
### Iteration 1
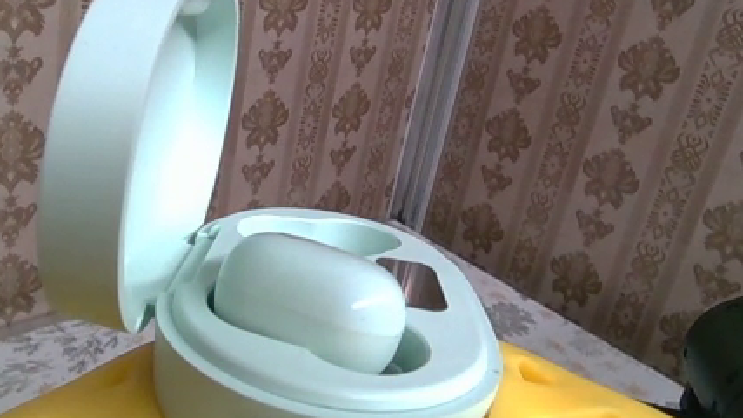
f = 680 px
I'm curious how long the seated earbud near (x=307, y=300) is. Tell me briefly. Looks like 2.0 cm.

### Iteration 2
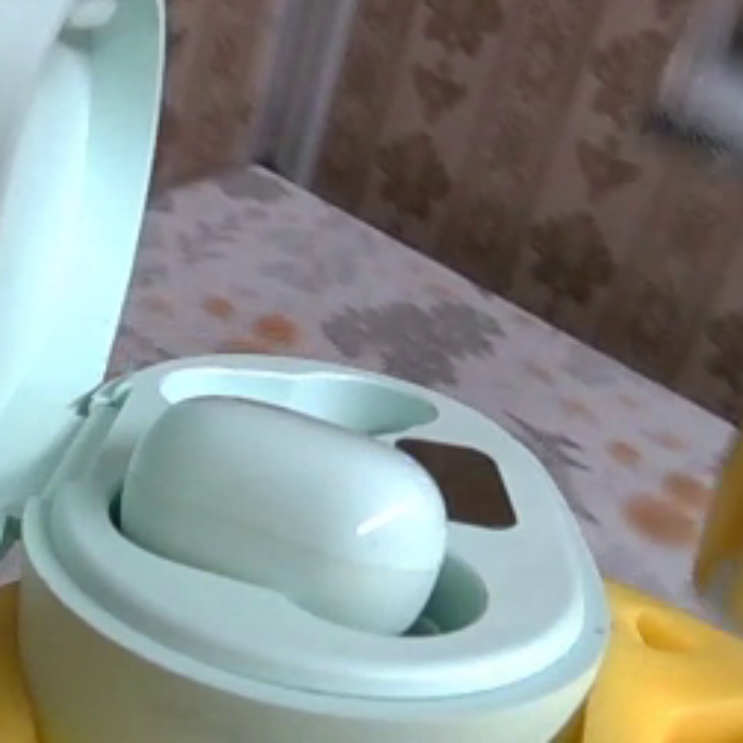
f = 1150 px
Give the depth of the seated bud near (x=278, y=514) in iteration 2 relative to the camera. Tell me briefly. About 6.7 cm.
